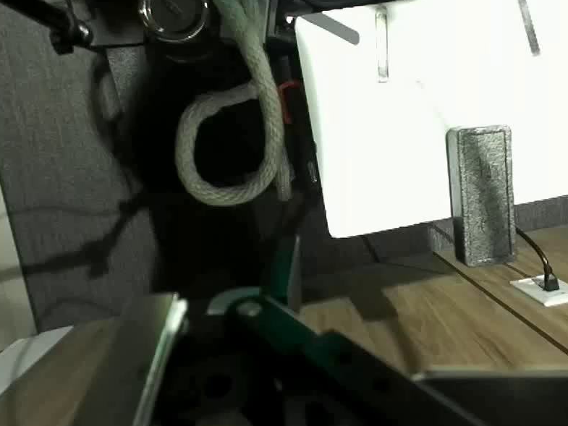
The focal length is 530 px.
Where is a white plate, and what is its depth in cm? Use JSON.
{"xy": [387, 177], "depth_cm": 48.4}
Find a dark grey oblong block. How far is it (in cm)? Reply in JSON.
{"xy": [481, 192], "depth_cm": 48.6}
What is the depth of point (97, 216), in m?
1.272
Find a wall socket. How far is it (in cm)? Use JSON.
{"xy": [548, 290], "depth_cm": 99.5}
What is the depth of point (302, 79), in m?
0.480
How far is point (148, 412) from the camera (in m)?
0.084
